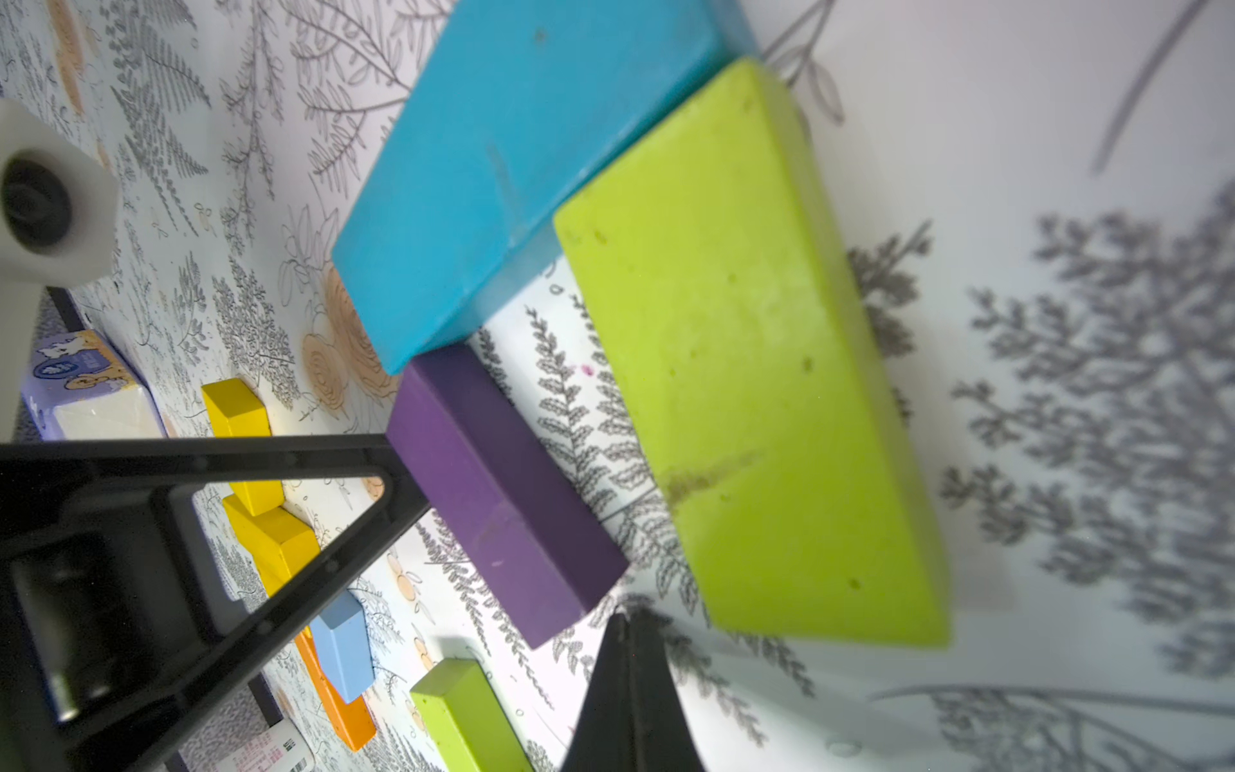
In the real world, the longest dimension of the purple block at (534, 540) is about six centimetres.
Of the orange block at (349, 716) and the purple block at (534, 540), the one nearer the lens is the purple block.
Seen from the camera, the long yellow block at (233, 406) lies at a depth of twenty centimetres.
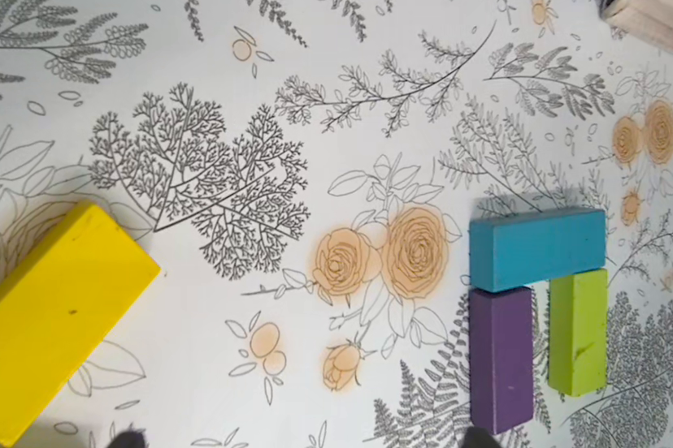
Seen from the camera, the purple block at (499, 312) lies at a depth of twenty-five centimetres.
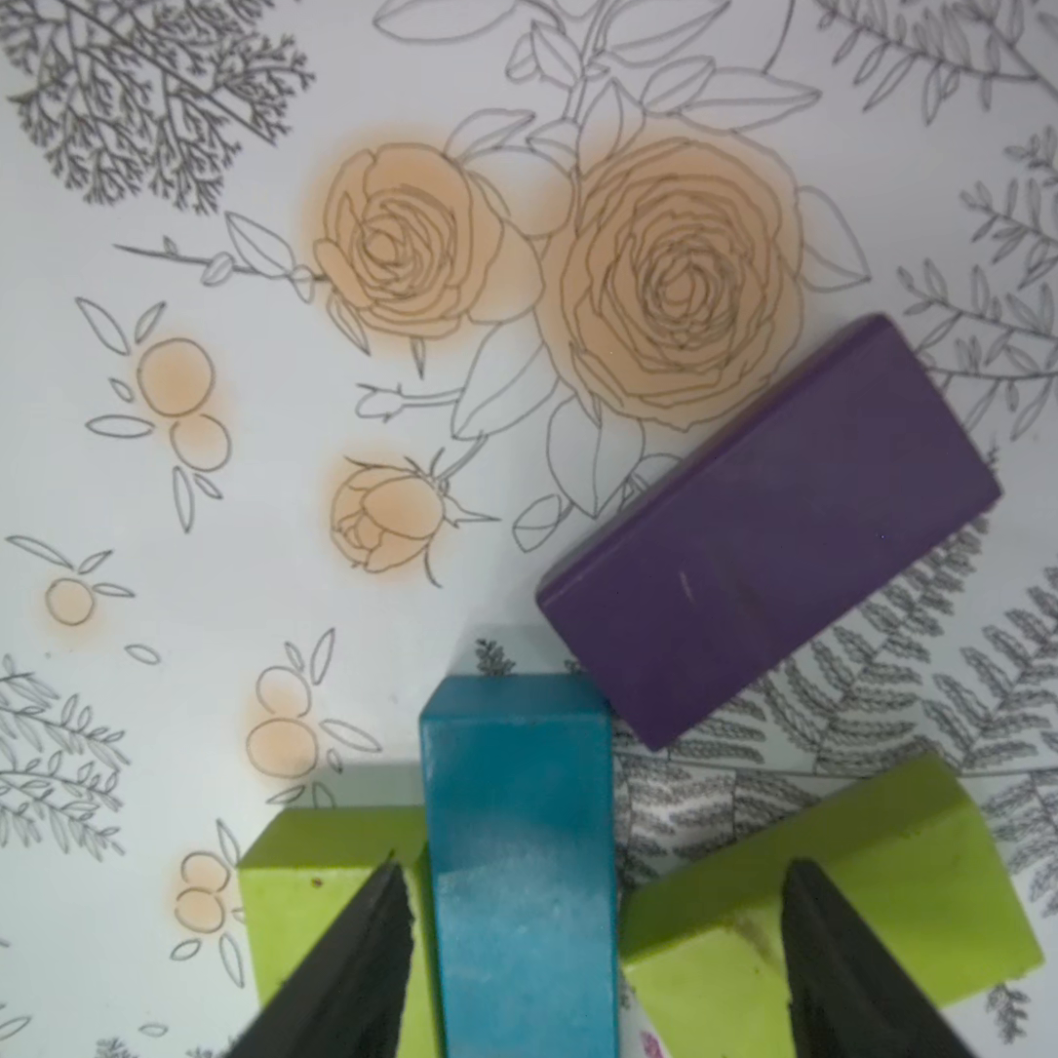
Seen from the camera, the purple block at (841, 477) lies at a depth of nine centimetres.
